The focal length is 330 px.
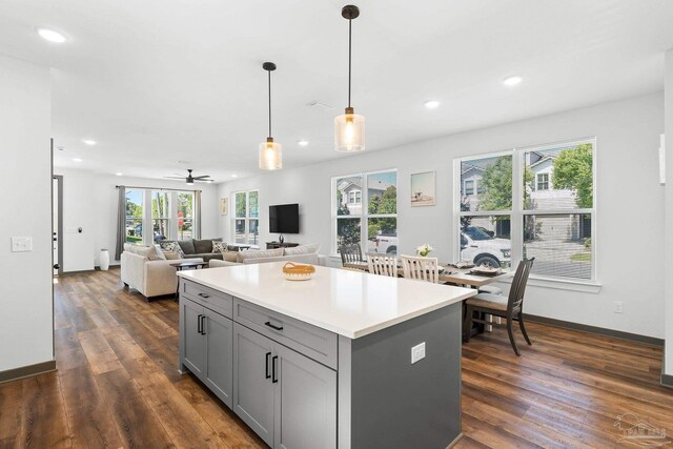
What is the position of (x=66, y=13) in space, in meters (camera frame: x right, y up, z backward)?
(-1.71, 1.34, -2.08)

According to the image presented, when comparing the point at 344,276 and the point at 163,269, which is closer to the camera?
the point at 344,276

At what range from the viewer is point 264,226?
8.95 metres

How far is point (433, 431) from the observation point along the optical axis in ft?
5.81

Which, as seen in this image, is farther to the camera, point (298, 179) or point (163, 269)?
point (298, 179)

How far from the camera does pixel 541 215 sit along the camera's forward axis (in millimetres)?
4238

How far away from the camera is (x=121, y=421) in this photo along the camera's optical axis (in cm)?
217

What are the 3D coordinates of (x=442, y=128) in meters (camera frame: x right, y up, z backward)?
(1.50, 1.36, -4.65)

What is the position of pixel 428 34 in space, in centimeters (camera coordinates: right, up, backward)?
(65, 134, -231)

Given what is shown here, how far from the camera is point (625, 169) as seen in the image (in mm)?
3566

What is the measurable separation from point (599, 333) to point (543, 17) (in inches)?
138

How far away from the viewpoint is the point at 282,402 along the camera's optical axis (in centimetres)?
172

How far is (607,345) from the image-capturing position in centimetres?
345

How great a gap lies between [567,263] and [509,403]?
2470mm

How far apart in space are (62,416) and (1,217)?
5.40 ft

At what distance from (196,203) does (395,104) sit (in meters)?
8.67

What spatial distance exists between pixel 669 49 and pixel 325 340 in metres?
3.41

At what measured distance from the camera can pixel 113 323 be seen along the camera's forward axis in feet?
13.9

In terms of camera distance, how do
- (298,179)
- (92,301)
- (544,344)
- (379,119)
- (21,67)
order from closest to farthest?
(21,67) → (544,344) → (379,119) → (92,301) → (298,179)

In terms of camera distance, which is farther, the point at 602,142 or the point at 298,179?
the point at 298,179

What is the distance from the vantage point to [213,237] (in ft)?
36.6

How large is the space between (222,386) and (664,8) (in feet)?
12.3

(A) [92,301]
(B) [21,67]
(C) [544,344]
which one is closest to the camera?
(B) [21,67]
